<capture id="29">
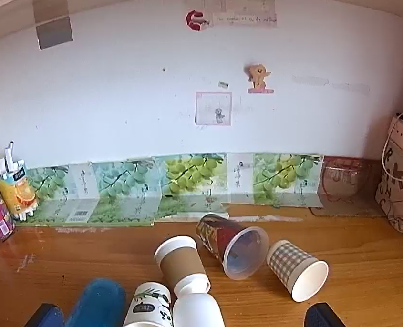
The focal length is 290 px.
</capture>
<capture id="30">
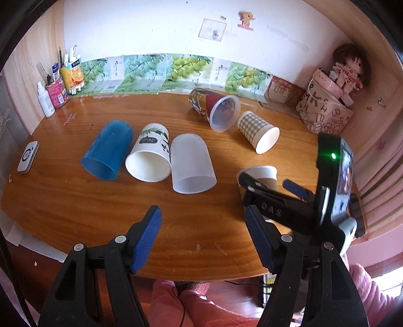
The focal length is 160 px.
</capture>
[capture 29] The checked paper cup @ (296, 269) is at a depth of 0.377 metres.
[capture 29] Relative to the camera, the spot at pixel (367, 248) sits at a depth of 0.480 metres.
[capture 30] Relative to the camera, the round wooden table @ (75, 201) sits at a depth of 0.203 metres.
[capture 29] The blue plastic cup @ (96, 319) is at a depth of 0.320 metres.
